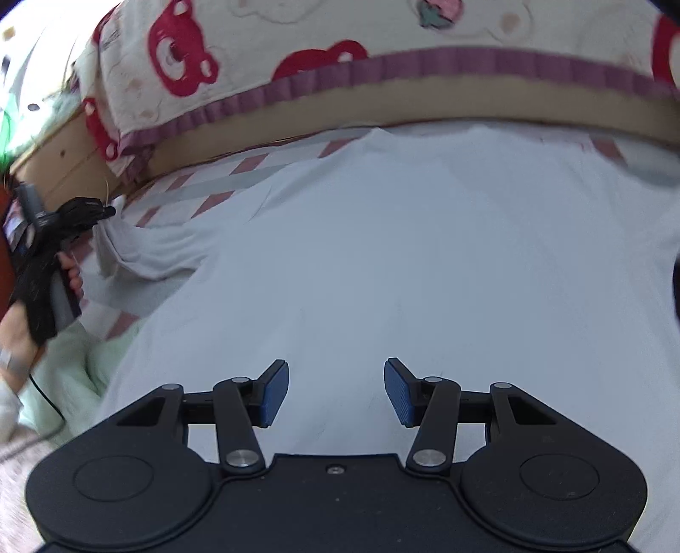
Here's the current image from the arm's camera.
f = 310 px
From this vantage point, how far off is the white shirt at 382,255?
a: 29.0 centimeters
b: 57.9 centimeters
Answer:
a
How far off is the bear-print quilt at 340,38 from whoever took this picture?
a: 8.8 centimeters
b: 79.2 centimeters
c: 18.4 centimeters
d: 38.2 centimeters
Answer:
d
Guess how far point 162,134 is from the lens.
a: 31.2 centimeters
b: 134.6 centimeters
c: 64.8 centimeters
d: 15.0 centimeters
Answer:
c
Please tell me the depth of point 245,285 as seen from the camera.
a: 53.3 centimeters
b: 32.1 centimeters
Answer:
b
